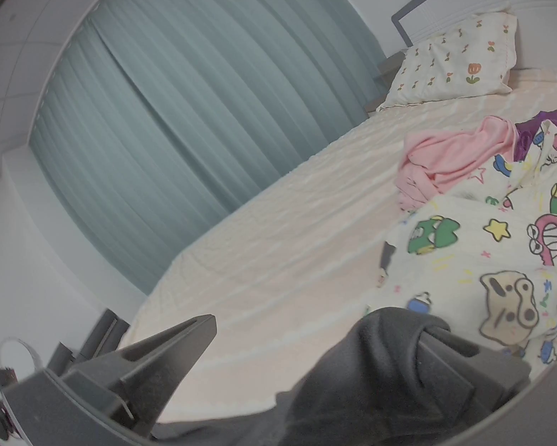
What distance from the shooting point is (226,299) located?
0.384 metres

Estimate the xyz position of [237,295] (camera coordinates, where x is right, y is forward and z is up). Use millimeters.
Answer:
(-87, 370, -151)

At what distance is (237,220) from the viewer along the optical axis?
2.826ft

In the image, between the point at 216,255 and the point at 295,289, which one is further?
the point at 216,255

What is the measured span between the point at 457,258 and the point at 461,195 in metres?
0.086

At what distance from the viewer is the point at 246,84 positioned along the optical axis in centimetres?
103.7

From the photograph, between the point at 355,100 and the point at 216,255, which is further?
the point at 355,100

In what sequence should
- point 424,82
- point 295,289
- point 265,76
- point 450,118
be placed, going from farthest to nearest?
point 265,76 → point 424,82 → point 450,118 → point 295,289

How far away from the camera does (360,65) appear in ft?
3.231

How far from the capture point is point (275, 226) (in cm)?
52.4

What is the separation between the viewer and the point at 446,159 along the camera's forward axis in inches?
6.32

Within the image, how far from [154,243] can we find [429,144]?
205.6cm

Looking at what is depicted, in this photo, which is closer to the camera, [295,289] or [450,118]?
[295,289]

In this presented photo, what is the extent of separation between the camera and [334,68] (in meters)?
0.992

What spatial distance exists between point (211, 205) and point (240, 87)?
2.912 feet

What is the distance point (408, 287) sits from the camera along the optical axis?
111mm

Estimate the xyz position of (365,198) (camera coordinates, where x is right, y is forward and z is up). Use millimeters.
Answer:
(169, 335, 48)

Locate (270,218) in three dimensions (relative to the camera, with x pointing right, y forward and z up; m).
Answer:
(-0.027, 0.600, 0.015)

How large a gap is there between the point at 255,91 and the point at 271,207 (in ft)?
2.923

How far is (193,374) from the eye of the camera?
253 mm

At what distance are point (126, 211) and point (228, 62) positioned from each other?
5.025ft

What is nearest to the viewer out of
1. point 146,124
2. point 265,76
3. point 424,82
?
point 424,82

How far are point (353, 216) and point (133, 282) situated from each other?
2622mm
